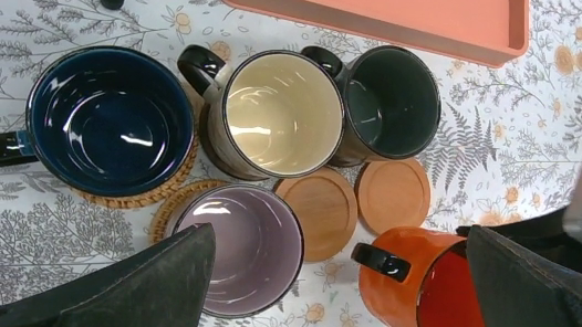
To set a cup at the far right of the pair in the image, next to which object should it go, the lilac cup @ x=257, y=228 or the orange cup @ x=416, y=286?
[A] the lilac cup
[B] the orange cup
[B]
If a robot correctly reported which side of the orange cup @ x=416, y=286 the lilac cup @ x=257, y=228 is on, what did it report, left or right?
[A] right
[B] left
[B]
